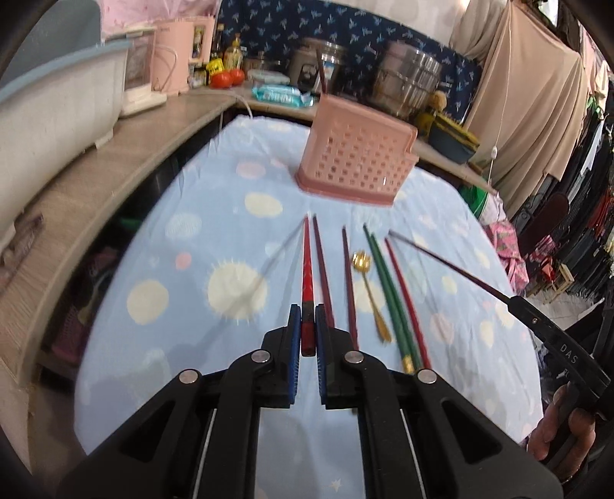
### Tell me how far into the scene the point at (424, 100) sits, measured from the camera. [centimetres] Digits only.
75.0

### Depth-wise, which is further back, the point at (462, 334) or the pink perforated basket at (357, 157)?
pink perforated basket at (357, 157)

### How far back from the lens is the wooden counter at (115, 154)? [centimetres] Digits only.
24.6

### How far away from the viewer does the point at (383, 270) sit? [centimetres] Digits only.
29.4

